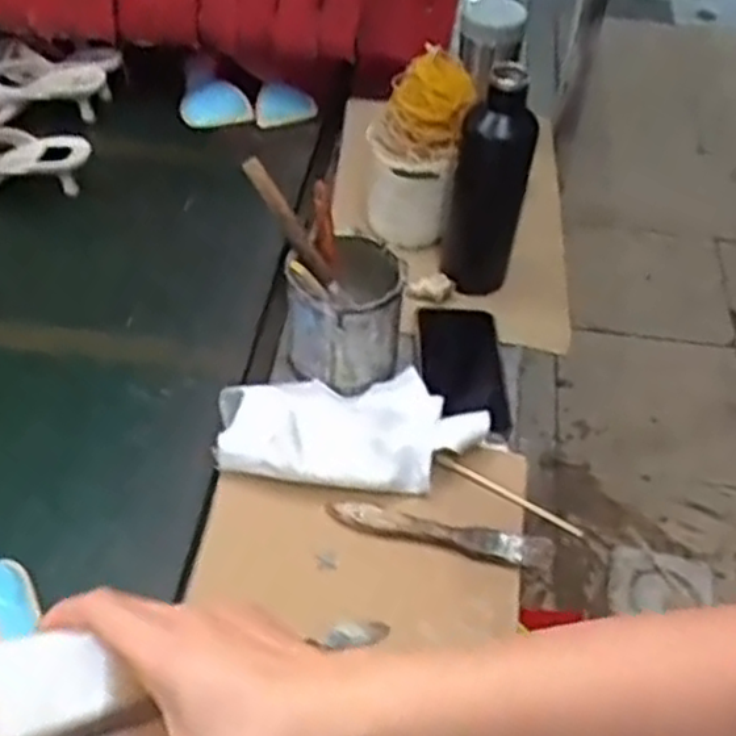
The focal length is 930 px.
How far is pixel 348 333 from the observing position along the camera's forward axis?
0.778m

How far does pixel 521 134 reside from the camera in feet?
2.680

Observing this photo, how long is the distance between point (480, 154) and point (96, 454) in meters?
0.432

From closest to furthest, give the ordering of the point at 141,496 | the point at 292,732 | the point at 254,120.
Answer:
1. the point at 292,732
2. the point at 141,496
3. the point at 254,120

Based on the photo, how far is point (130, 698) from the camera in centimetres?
37.3

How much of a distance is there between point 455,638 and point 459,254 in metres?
0.377

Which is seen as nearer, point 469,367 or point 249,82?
point 469,367

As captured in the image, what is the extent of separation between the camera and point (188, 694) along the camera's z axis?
368 mm

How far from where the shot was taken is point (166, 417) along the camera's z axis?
0.843 metres

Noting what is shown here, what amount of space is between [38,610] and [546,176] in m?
0.667

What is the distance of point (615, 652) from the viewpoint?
38.1cm

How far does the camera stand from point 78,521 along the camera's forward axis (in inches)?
30.26

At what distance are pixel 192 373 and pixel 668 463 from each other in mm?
1147

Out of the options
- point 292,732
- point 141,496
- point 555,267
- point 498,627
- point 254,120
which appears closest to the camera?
point 292,732

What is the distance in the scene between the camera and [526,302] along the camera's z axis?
91.9 cm

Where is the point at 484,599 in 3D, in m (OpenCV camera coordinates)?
(0.089, 0.178, 0.705)

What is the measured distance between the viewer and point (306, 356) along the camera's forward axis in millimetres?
813

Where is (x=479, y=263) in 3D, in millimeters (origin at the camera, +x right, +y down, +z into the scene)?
(108, -102, 910)

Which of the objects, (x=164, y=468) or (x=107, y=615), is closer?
(x=107, y=615)

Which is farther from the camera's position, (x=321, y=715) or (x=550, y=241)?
(x=550, y=241)

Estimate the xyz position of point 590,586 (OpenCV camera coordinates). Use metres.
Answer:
(0.384, 0.377, 1.579)

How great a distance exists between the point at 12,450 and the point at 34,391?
7.0 cm

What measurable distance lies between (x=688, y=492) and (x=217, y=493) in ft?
4.010
